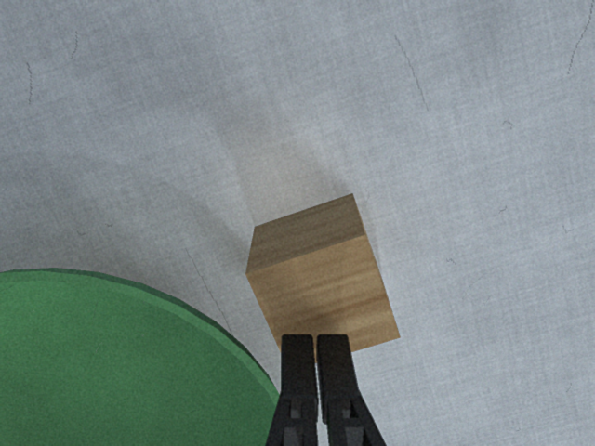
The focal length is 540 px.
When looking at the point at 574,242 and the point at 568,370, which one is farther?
the point at 568,370

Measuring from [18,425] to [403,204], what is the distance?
6.82 inches

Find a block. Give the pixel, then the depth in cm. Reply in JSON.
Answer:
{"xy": [321, 276], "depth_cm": 15.5}

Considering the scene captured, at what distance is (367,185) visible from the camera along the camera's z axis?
182mm

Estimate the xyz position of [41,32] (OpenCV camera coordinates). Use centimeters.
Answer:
(-7.7, -5.8, 16.4)

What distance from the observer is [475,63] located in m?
0.167

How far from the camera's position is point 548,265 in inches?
7.61

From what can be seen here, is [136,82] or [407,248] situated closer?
[136,82]

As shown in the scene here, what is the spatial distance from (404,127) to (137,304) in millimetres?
108

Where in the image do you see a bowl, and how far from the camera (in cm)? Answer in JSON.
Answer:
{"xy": [121, 367], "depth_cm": 20.5}

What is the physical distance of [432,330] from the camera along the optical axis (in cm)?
20.4

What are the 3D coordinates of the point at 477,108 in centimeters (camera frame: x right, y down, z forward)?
(5.7, -3.7, 17.2)

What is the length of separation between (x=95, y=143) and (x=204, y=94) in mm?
40

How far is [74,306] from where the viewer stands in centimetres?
19.1

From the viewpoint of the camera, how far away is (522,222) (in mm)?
187

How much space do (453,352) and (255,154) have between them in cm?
10.7

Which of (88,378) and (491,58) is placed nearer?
(491,58)

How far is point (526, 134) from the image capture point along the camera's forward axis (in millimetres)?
176

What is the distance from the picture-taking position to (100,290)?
18.0 cm
